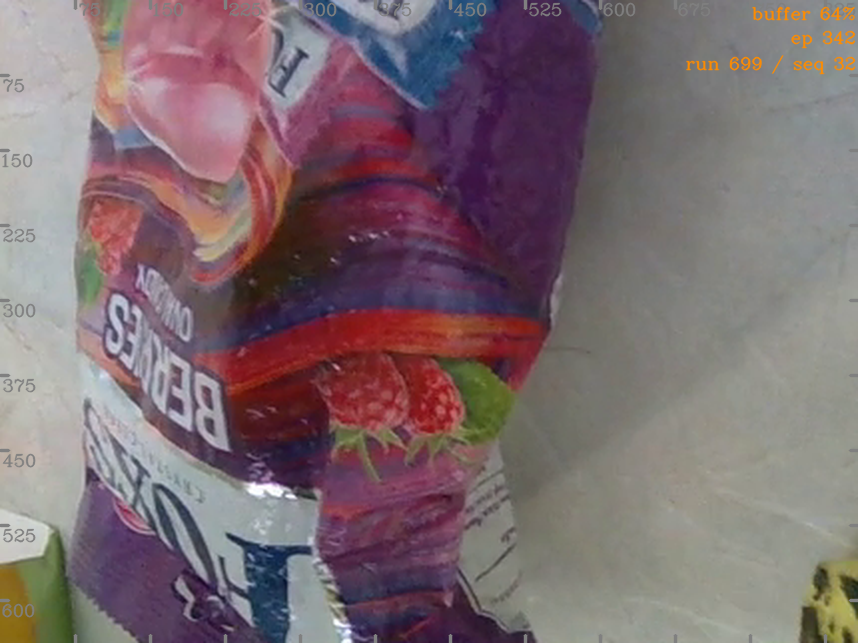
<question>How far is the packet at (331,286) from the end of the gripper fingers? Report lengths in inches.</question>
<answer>1.5 inches</answer>
